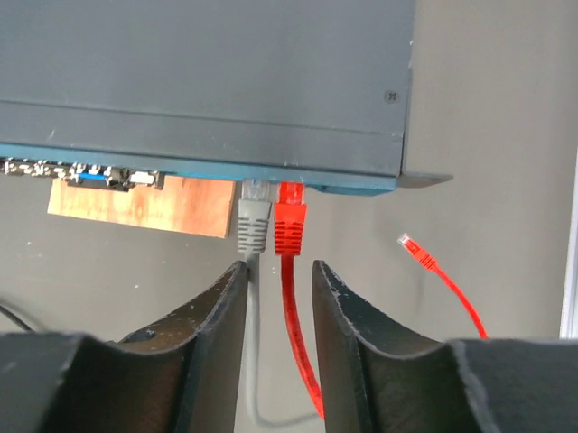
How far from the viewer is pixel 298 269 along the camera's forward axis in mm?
428

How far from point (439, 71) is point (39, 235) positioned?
54.0 cm

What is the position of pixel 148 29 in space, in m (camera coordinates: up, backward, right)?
(0.075, -0.138, -0.055)

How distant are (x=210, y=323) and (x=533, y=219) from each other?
465 mm

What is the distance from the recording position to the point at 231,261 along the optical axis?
0.430 m

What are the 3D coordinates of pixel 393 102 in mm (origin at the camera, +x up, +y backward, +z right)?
(46, -138, 41)

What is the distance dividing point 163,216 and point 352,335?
0.390 meters

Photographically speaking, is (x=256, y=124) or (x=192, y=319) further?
(x=256, y=124)

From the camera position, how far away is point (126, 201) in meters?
0.428

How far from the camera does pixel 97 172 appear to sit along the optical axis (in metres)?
0.145

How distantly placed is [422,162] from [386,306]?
0.589 feet

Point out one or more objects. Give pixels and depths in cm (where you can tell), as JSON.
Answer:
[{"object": "red cable", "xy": [305, 361]}, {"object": "red plug", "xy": [289, 221], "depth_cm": 15.0}]

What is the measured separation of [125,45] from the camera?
5.43 inches

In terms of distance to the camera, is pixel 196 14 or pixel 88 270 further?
pixel 88 270

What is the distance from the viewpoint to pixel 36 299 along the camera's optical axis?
43.3 centimetres

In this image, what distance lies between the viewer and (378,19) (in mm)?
138

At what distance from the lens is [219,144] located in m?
0.138
